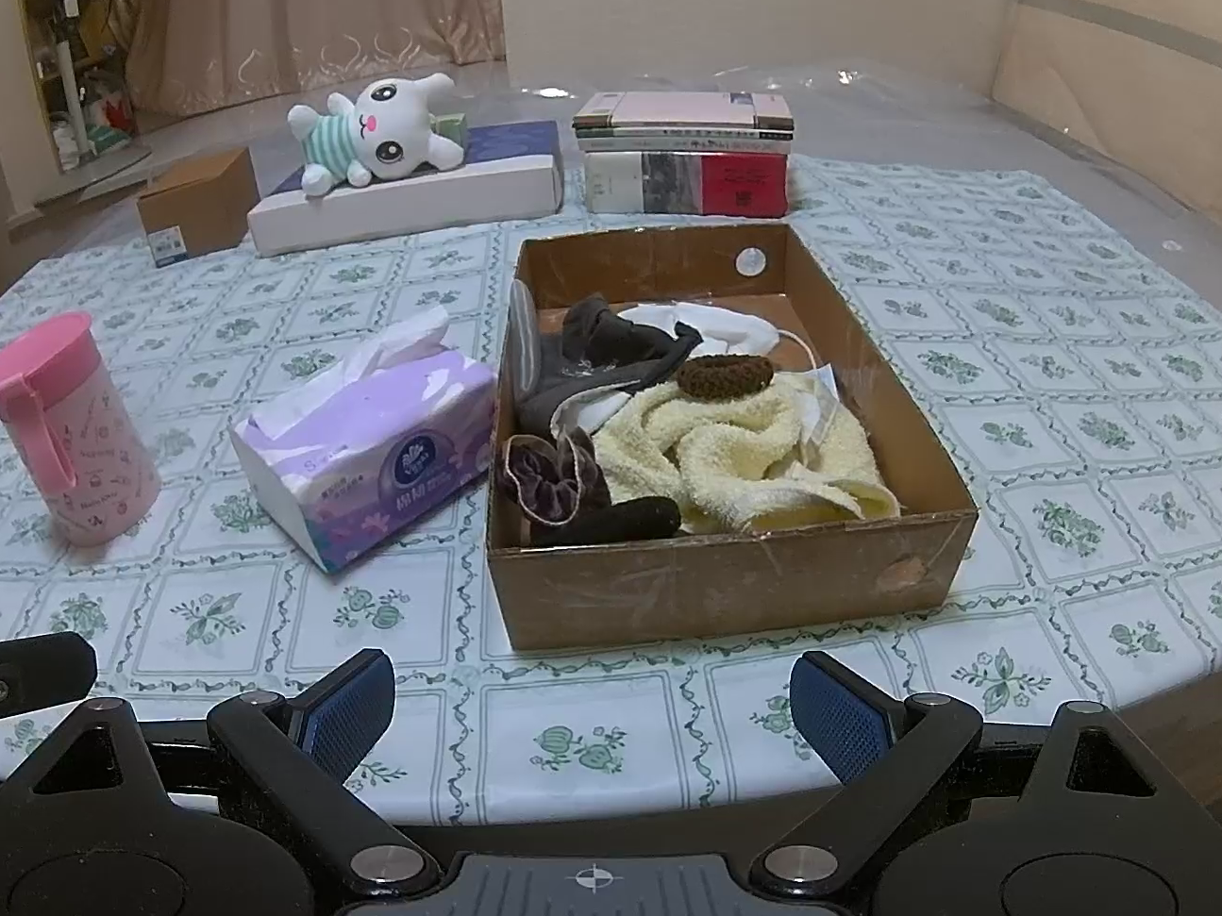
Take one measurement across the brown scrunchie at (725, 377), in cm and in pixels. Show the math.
Real span ≈ 5.2 cm
Opposite edges: (676, 380), (773, 375)
Span in the image = √((773 - 676)² + (380 - 375)²) = 97 px
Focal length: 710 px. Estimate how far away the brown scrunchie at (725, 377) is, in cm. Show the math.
Distance from the camera = focal length · real span / span in the image = 710 · 5.2 / 97 = 38.1 cm
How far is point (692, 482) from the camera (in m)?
0.314
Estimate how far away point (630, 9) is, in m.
1.290
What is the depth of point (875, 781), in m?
0.071
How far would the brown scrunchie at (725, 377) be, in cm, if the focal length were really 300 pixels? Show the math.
Distance from the camera = focal length · real span / span in the image = 300 · 5.2 / 97 = 16.1 cm
